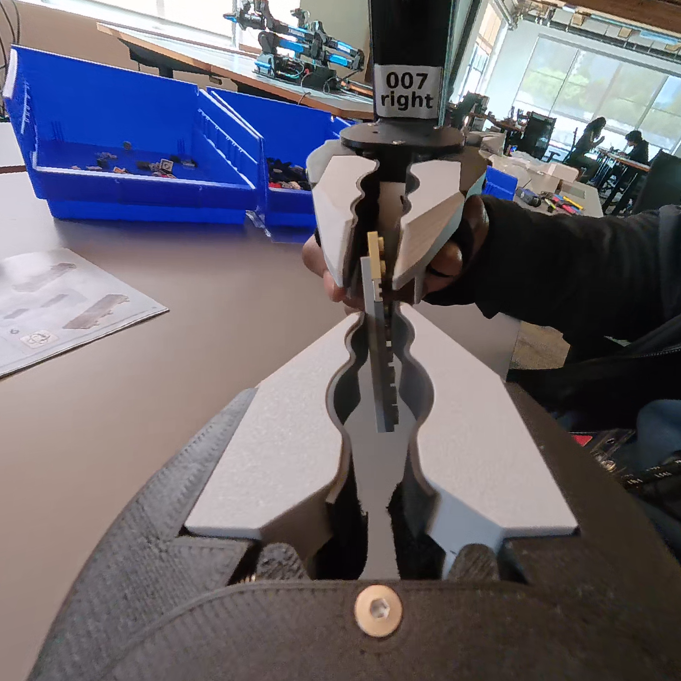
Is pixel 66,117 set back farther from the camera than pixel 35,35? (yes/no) no
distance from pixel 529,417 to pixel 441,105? 220 mm
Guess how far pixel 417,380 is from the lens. 98 mm
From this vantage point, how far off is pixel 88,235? 403 mm
